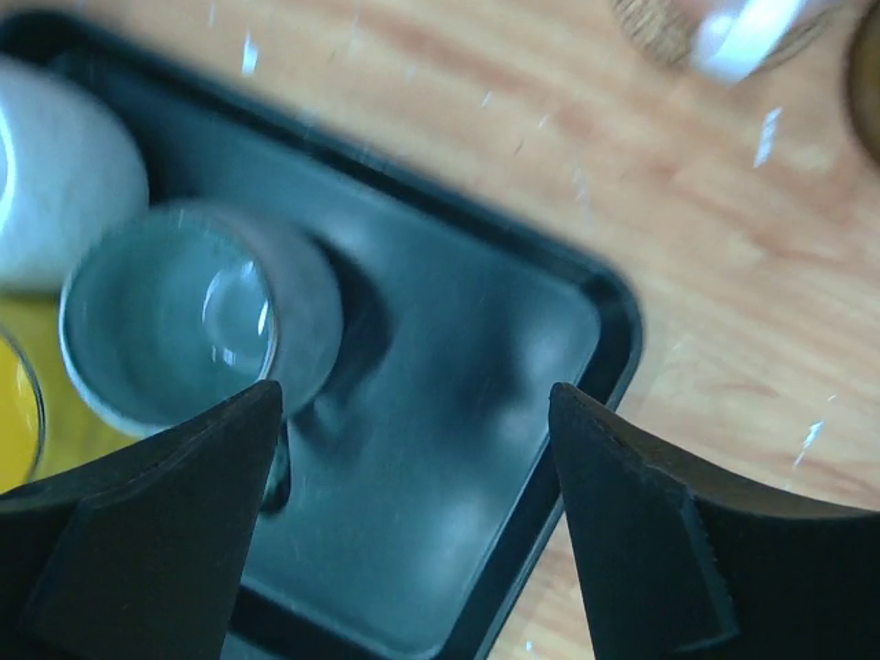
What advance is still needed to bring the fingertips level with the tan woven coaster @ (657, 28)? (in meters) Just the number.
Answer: 0.182
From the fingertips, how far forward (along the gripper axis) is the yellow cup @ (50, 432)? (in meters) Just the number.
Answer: 0.014
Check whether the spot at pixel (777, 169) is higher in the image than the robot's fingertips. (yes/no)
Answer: yes
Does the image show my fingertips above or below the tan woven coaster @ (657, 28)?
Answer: below
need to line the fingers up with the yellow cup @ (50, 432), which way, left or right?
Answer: left
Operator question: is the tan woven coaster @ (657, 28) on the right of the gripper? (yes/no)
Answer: yes
